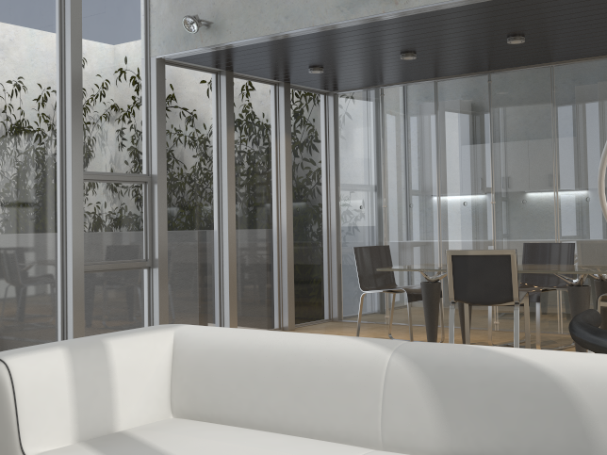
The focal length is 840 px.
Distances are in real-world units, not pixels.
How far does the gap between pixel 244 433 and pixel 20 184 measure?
4.26 meters

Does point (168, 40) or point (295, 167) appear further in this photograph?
point (295, 167)

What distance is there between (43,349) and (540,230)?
612cm

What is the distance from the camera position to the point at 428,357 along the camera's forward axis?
111 inches

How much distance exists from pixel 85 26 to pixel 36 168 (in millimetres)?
1316

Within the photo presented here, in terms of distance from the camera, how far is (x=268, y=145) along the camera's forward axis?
356 inches

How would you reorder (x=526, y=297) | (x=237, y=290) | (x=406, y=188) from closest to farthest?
(x=526, y=297) < (x=237, y=290) < (x=406, y=188)

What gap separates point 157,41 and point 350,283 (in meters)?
3.66

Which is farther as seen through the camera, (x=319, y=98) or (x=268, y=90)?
(x=319, y=98)

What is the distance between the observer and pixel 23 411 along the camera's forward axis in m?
2.98

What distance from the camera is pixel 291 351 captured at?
3.16 m

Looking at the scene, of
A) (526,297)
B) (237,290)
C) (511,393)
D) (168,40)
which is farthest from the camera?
(237,290)

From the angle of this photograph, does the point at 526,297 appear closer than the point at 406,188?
Yes

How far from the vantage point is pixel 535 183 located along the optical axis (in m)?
8.30

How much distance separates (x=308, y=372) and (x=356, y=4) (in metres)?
3.92

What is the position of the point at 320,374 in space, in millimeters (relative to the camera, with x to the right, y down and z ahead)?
(64, 528, 3036)

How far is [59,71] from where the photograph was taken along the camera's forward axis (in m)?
6.97

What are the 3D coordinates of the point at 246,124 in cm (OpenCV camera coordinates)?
(-59, -108, 877)

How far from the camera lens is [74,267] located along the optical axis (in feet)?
22.8

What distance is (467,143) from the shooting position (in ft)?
28.7

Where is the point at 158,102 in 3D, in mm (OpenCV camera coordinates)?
(-1313, -1143, 7664)

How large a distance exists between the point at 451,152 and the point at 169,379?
5.97 metres

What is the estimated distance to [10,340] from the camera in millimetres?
6622
